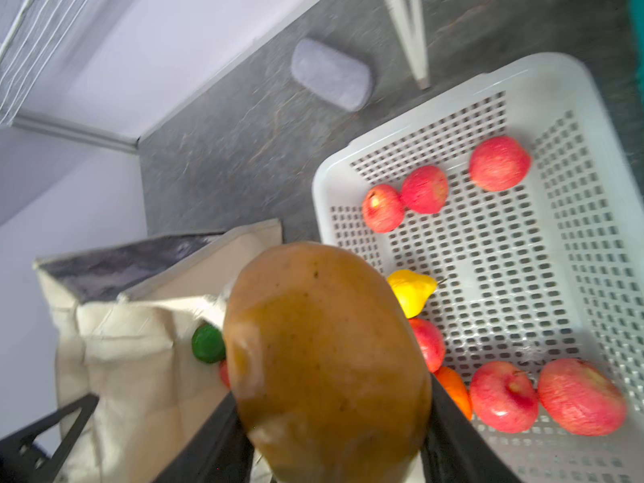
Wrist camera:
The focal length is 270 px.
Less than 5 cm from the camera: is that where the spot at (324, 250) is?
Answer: No
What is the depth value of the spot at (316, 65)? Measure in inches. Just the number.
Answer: 16.3
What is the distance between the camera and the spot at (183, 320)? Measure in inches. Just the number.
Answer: 18.8
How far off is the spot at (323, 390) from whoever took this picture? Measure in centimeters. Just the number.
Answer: 7.0
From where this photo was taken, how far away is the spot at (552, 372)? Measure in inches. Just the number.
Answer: 10.0
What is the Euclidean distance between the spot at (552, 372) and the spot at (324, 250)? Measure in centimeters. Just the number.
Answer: 30.4
